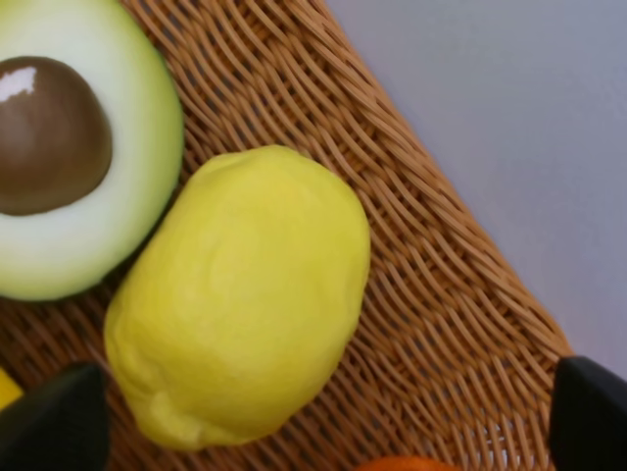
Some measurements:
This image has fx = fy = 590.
The actual length of the lemon is close to 3.2 in.
The estimated width of the lemon is 2.2 in.
A string stretched from the lemon located at (240,295) to the avocado located at (69,147) would measure 2.0 in.
